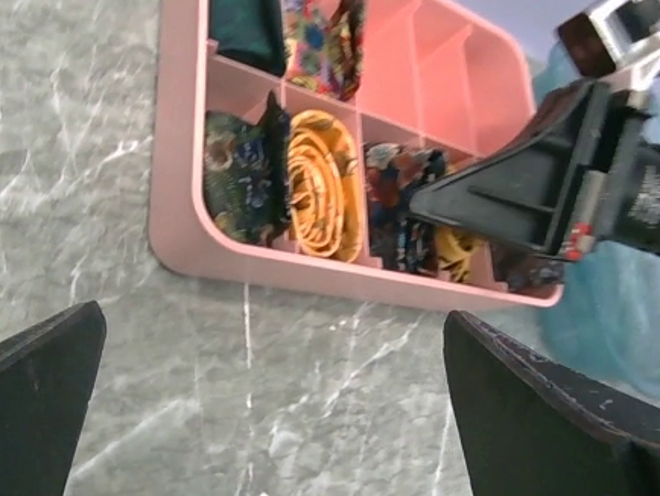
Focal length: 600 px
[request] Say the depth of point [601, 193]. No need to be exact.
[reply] The camera is 32 centimeters from point [601, 193].
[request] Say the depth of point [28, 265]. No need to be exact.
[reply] The camera is 30 centimeters from point [28, 265].
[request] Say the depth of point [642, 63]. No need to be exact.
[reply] The camera is 34 centimeters from point [642, 63].
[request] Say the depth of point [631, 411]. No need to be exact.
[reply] The camera is 9 centimeters from point [631, 411].
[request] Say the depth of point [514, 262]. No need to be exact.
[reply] The camera is 45 centimeters from point [514, 262].
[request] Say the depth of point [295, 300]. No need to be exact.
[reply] The camera is 41 centimeters from point [295, 300].
